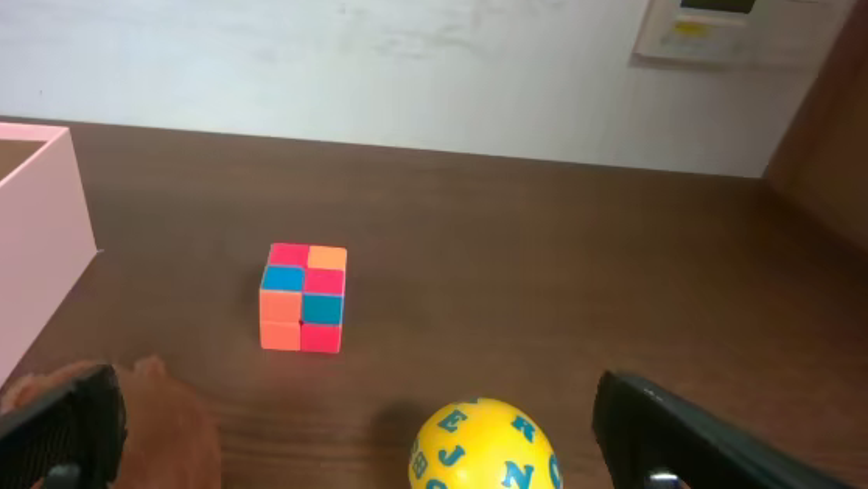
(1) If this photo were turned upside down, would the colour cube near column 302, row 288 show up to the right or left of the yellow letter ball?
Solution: right
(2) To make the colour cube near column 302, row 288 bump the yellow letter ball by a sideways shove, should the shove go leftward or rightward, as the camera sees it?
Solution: rightward
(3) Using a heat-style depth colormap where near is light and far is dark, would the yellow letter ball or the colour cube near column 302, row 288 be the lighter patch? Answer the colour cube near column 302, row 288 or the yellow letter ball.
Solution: the yellow letter ball
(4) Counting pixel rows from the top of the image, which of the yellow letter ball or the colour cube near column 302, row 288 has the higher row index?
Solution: the yellow letter ball
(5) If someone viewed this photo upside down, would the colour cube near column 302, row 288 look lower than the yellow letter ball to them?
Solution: yes
